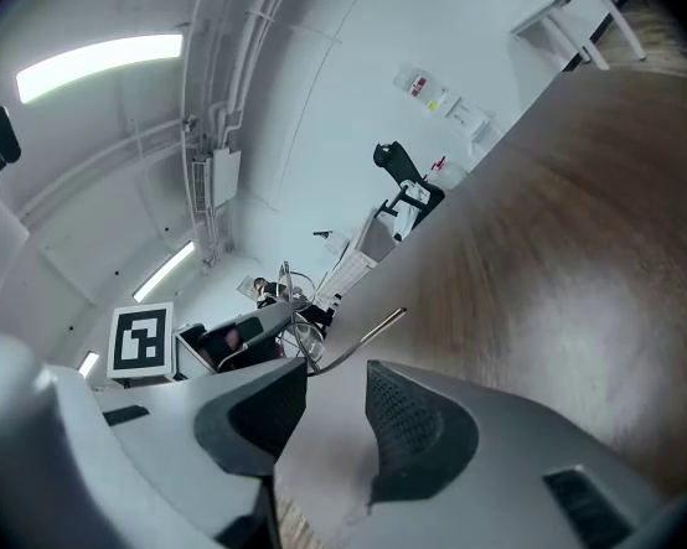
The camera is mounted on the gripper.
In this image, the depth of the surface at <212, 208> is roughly 274 centimetres.
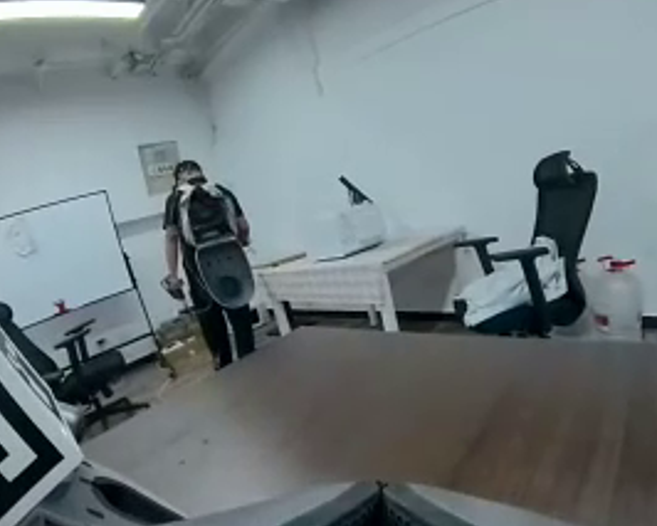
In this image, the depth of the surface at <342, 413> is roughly 50 centimetres.
